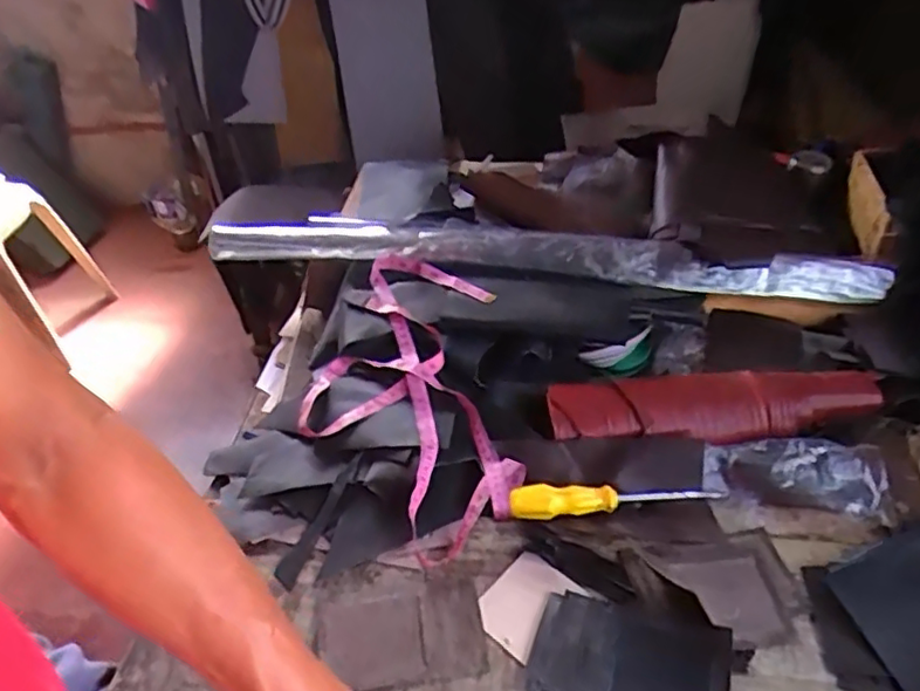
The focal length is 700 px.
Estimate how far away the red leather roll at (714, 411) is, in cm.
66.6
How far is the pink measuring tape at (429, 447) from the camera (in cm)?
70.3
